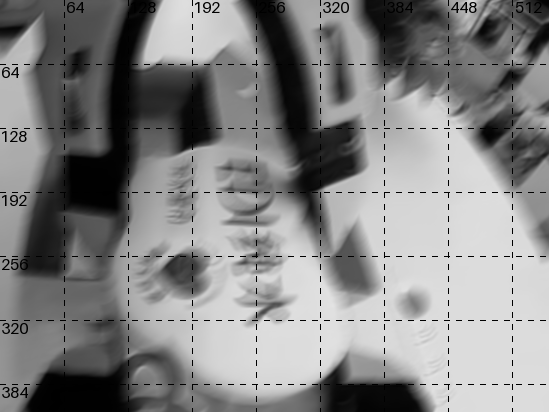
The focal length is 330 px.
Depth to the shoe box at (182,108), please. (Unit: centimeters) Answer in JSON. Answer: {"result_cm": 42.4}
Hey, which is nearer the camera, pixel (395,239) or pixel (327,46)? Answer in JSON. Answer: {"result": "pixel (327,46)"}
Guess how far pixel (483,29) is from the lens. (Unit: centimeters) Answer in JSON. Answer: {"result_cm": 449.9}
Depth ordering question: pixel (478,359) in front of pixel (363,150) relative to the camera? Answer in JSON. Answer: {"result": true}
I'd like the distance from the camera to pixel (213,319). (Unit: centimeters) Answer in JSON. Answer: {"result_cm": 8.6}
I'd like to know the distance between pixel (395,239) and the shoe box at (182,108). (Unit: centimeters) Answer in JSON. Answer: {"result_cm": 34.7}
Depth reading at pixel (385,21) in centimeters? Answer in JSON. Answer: {"result_cm": 48.5}
